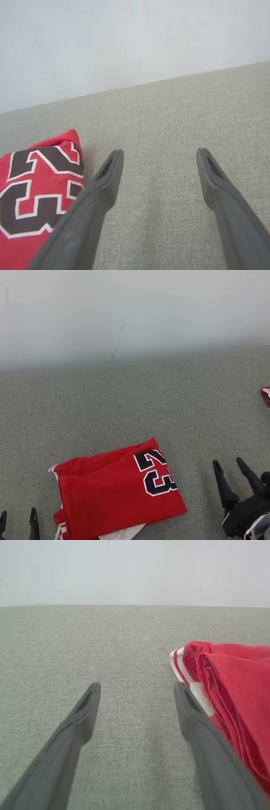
**Which one's further back, the spot at pixel (59, 145) or the spot at pixel (156, 132)?**
the spot at pixel (156, 132)

**Which one's further back, the spot at pixel (71, 19) or the spot at pixel (32, 219)?**
the spot at pixel (71, 19)

**Which one's further back, the spot at pixel (83, 110) or the spot at pixel (119, 87)?**
the spot at pixel (119, 87)

**Find the distance between the spot at pixel (224, 77) and the camera. In centimeters, please.**
33.0 cm

